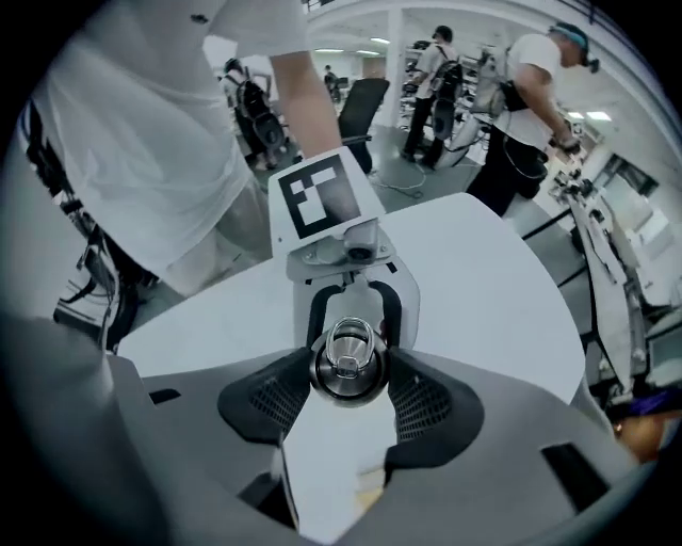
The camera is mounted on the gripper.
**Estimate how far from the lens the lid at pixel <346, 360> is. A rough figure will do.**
86 millimetres

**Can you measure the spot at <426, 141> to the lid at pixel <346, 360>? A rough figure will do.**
3371 millimetres

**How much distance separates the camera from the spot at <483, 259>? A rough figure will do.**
273 millimetres

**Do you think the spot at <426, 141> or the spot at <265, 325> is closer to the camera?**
The spot at <265, 325>

